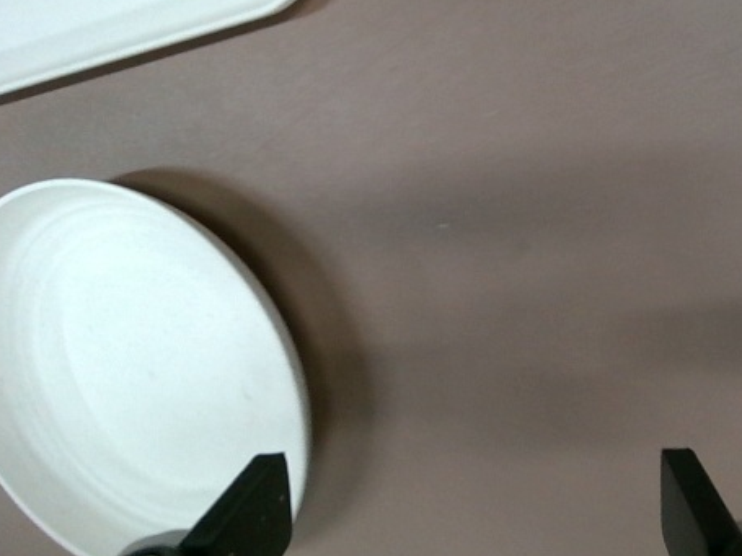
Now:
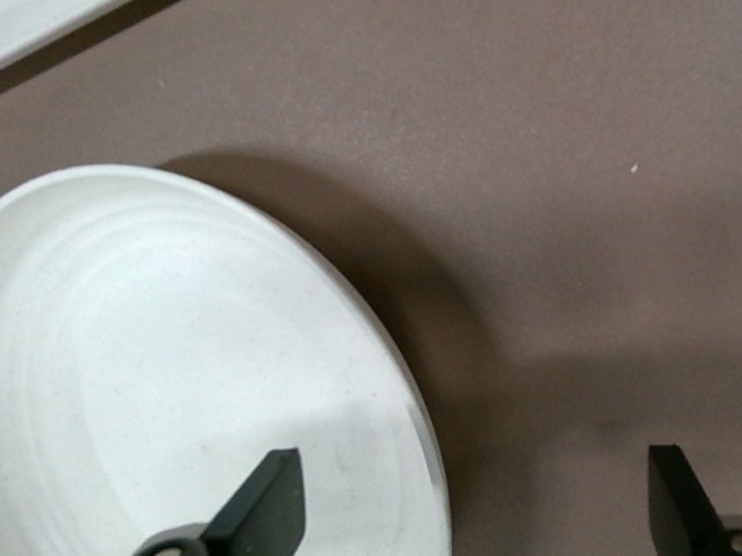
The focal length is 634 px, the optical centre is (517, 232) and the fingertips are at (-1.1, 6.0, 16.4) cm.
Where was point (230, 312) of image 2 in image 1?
[175, 283]
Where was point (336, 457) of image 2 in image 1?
[242, 389]
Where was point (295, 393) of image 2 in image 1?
[217, 344]
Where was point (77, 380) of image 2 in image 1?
[59, 317]
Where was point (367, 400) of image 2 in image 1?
[265, 353]
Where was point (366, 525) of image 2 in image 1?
[260, 436]
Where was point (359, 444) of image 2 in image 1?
[258, 381]
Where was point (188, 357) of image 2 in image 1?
[142, 310]
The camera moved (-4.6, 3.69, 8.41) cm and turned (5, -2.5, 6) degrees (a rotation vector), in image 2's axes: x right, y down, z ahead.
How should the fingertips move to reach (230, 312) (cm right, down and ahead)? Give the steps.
In image 1: (175, 283)
Lens distortion: small
Corrected for the turn = (175, 283) rotated by (-5, 2.5, -6) degrees = (216, 371)
Parallax in y = 371 − 312 = 59 px
Pixels from centre = 371 − 232 = 139 px
Depth = (focal length × move down − pixels from centre × move ahead) / parallax = (634 × 3.69 − 139 × 8.41) / 59 = (2339.46 − 1168.99) / 59 = 1170.47 / 59 = 19.8 cm
Right of the camera = (x − centre x) × depth / focal length = (230 − 517) × 19.8 / 634 = -9.0 cm
Down from the camera = (y − centre y) × depth / focal length = (312 − 232) × 19.8 / 634 = 2.5 cm
Offset = (right, down, depth) − fingertips = (-9.0, 2.5, 19.8) − (-1.1, 6.0, 16.4) = (-7.9, -3.5, 3.4) cm
If I closed now, would that point be between the fingertips? no
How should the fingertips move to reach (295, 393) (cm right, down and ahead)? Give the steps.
In image 1: (217, 344)
Lens distortion: small, but the parallax is too slight for a reliable depth
Depth ≈ 19.2 cm
Right of the camera = (x − centre x) × depth / focal length = (295 − 517) × 19.2 / 634 = -6.7 cm
Down from the camera = (y − centre y) × depth / focal length = (393 − 232) × 19.2 / 634 = 4.9 cm
Offset = (right, down, depth) − fingertips = (-6.7, 4.9, 19.2) − (-1.1, 6.0, 16.4) = (-5.6, -1.1, 2.8) cm
If I closed now, would that point be between the fingertips? no
